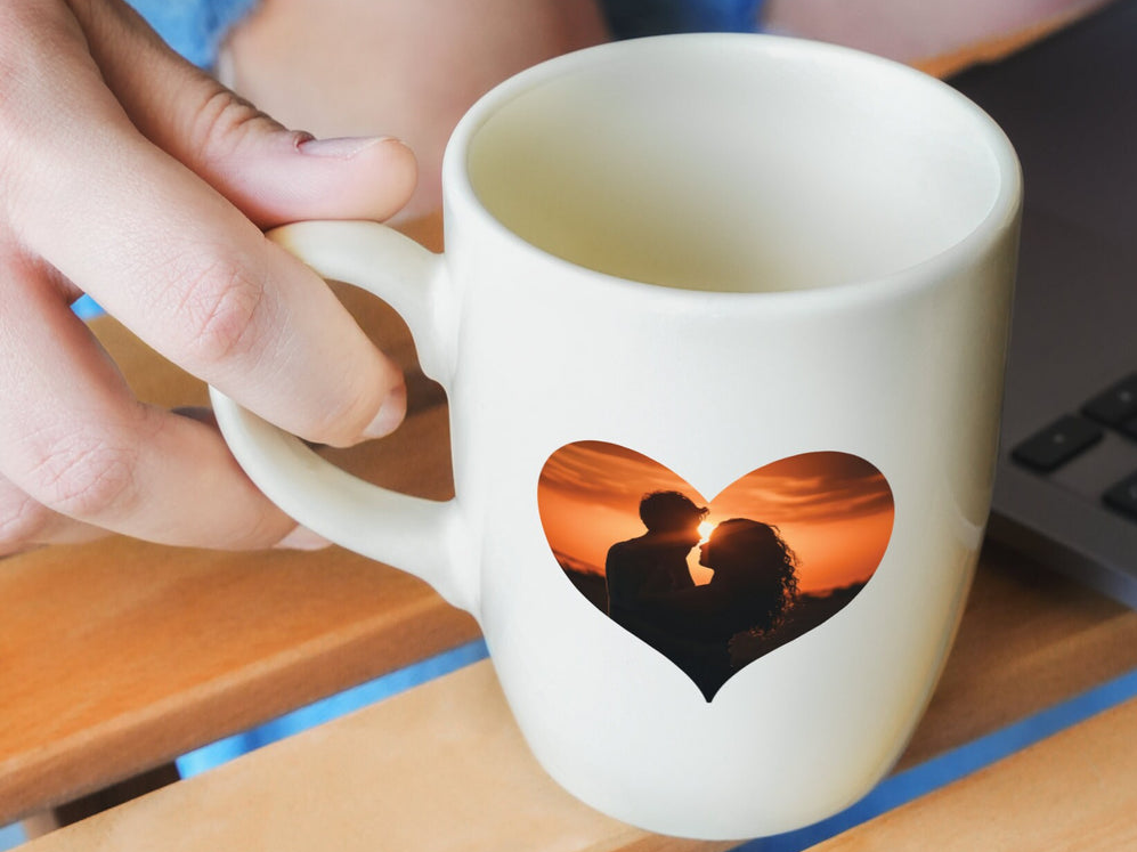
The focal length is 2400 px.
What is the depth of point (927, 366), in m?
0.33
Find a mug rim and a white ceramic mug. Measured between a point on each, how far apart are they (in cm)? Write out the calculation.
Mug rim: pixel (770, 297), depth ≈ 31.2 cm
White ceramic mug: pixel (693, 383), depth ≈ 31.6 cm
Offset across the image ≈ 1.5 cm
Depth offset = 31.6 − 31.2 = 0.4 cm
Straight-line distance = √(offset across the image² + depth offset²) = √(1.5² + 0.4²) = 1.6 cm
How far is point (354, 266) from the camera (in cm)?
34.0
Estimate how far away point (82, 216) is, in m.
0.34
